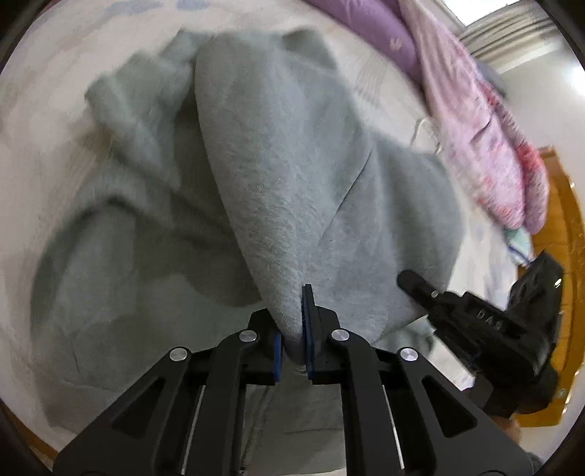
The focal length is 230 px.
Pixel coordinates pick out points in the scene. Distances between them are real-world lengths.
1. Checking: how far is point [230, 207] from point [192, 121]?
Somewhere around 10 centimetres.
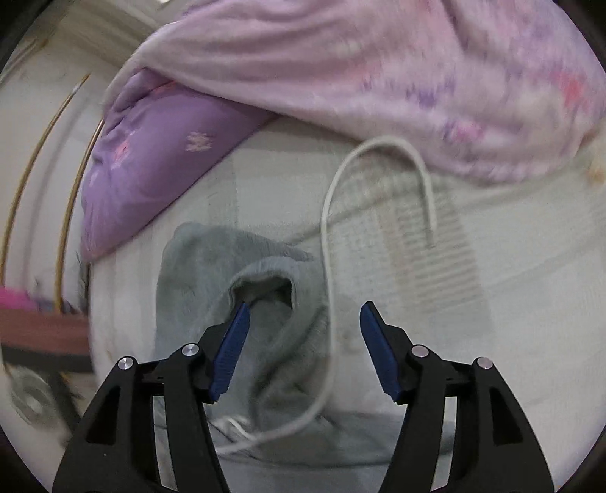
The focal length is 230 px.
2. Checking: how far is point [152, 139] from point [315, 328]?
Somewhere around 37 centimetres.
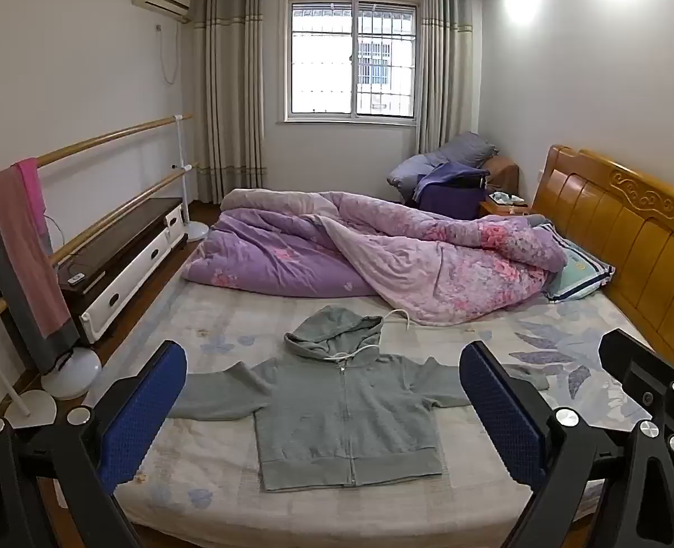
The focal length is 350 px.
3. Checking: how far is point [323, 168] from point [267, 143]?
Somewhere around 66 centimetres.
